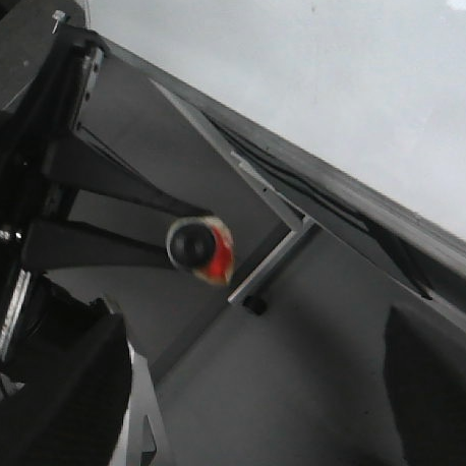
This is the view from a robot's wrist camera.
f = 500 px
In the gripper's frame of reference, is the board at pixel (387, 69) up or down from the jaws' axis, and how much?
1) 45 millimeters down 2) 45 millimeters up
2
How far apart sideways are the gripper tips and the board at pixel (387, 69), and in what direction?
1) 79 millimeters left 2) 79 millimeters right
2
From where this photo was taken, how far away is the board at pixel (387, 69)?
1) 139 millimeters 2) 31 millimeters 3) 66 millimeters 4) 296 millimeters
4
